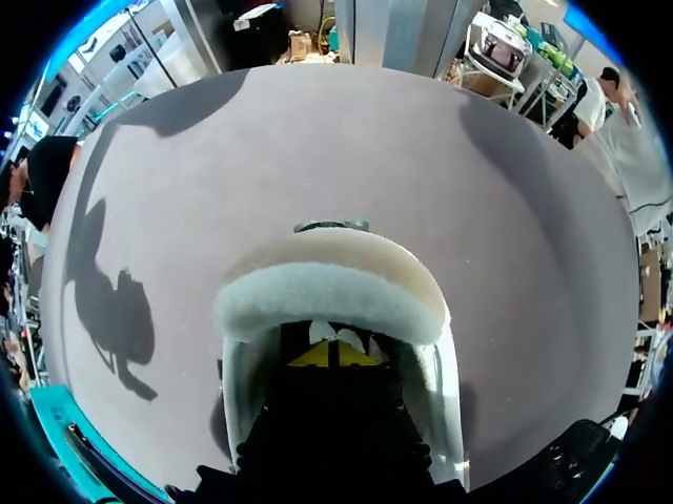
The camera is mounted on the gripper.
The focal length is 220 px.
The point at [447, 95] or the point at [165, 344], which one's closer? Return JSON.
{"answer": "point at [165, 344]"}
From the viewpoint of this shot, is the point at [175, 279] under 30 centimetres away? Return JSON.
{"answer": true}
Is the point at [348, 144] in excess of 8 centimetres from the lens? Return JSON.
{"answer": true}
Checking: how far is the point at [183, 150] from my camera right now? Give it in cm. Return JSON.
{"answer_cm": 18.4}
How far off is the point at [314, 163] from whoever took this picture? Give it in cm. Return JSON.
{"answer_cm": 17.0}
